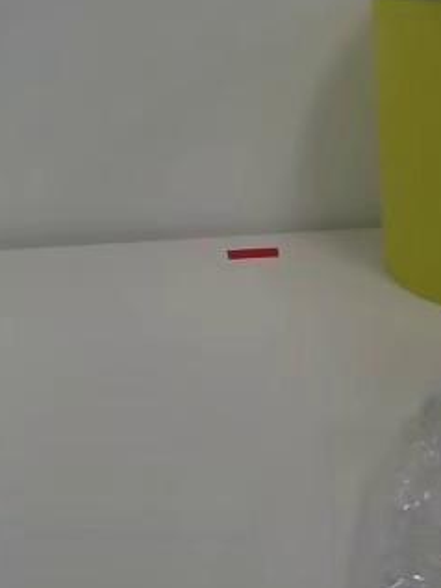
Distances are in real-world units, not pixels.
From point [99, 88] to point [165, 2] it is 4 in.
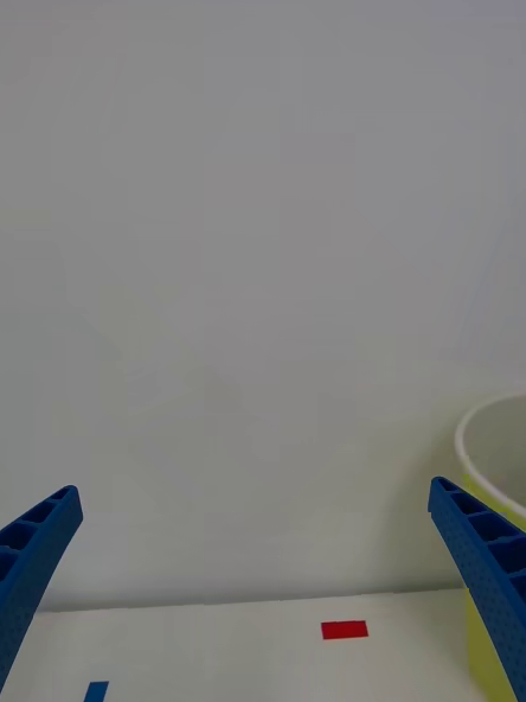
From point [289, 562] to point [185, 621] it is 5 in.
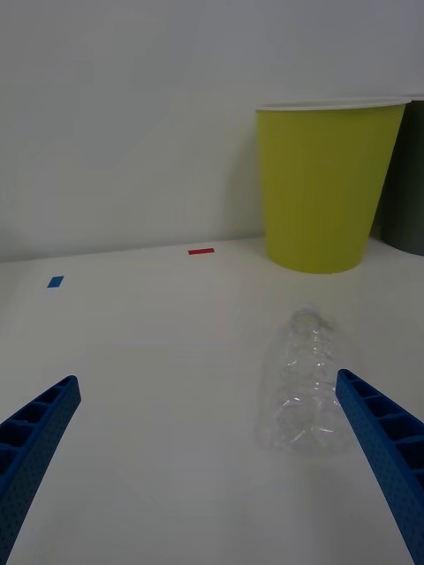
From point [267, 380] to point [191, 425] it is 3 in.
